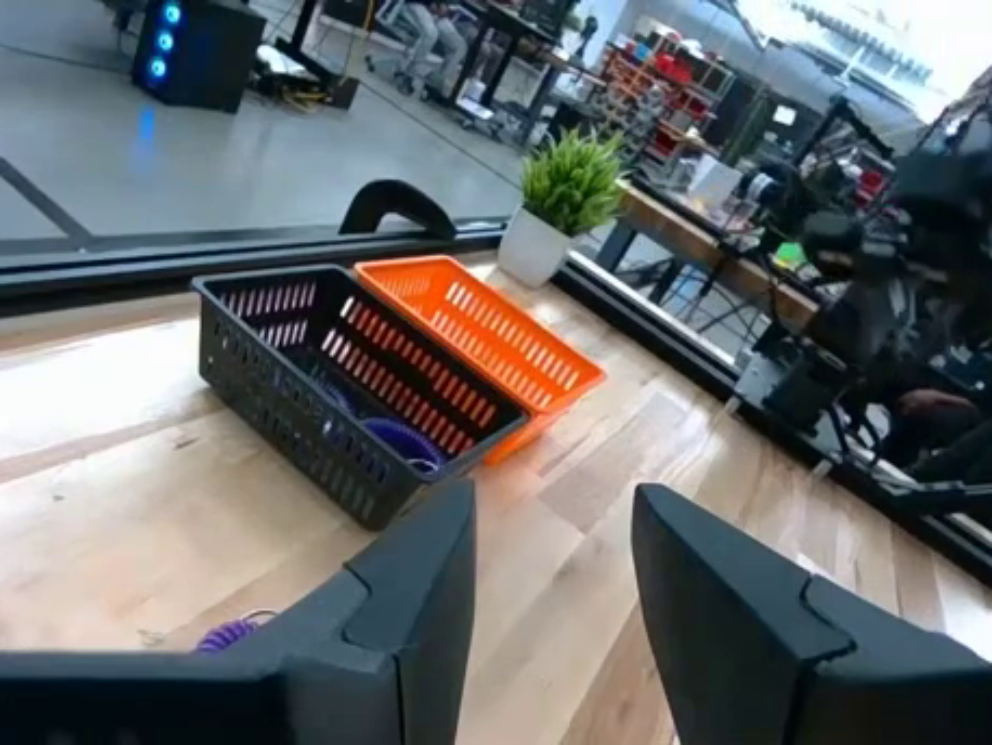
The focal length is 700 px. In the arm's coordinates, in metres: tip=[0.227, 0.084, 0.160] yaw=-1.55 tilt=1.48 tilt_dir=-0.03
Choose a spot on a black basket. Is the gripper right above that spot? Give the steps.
Black basket: pixel (291, 323)
Going straight down, the gripper lands: below the picture
Error right in the picture ≈ -0.087 m
Error up in the picture ≈ 0.297 m
Picture right, in the arm's axes = (cos(yaw), sin(yaw)) = (cos(-1.55), sin(-1.55)) = (0.021, -1.000)
Picture up, in the arm's axes = (-sin(yaw), cos(yaw)) = (1.000, 0.021)
Move = error right · picture right + error up · picture up = -0.087 · (0.021, -1.000) + 0.297 · (1.000, 0.021) = (0.295, 0.093) m
Goal = tip + move = (0.227, 0.084) + (0.295, 0.093) = (0.522, 0.177) m
Distance to move = √(0.295² + 0.093²) = 0.309 m
Lined up (within 0.02 m)? 0.309 ≥ 0.02, so no
